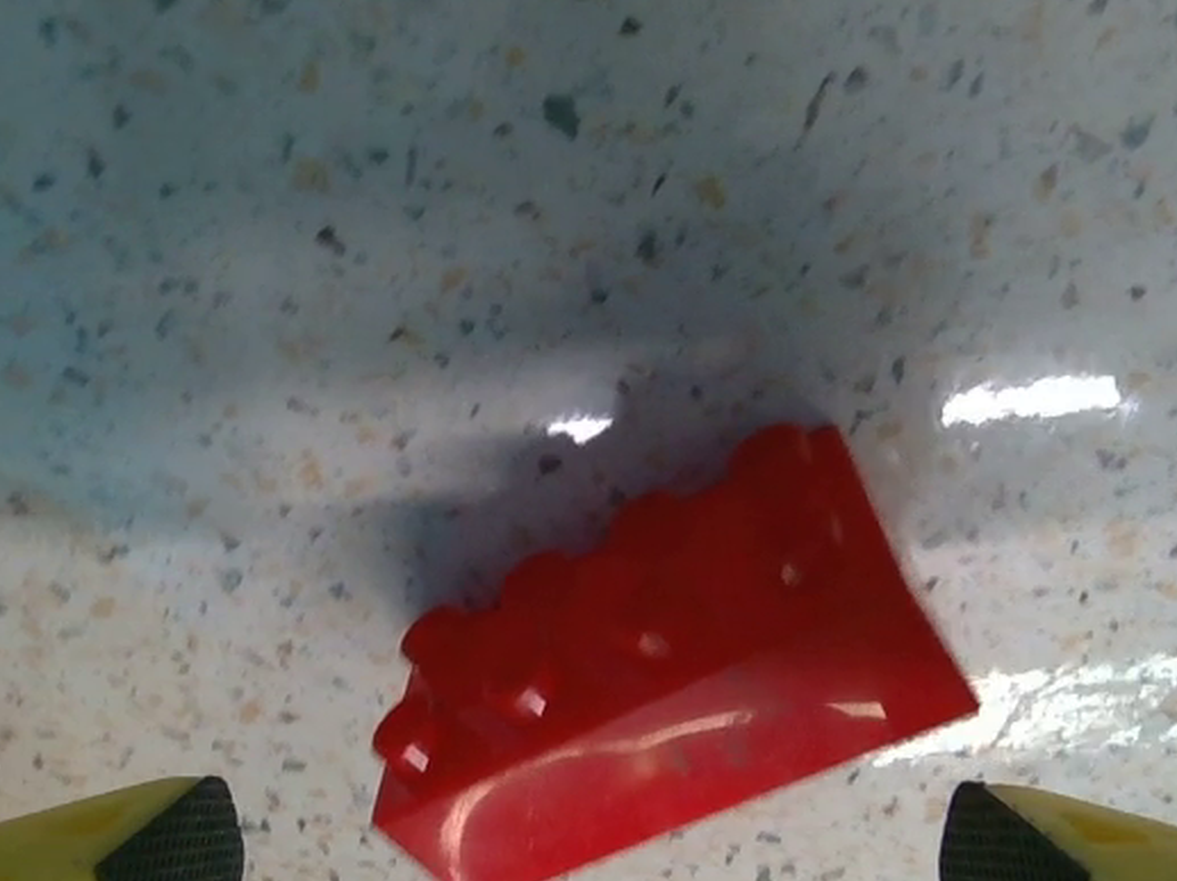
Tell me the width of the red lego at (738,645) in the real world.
~3.2 centimeters.
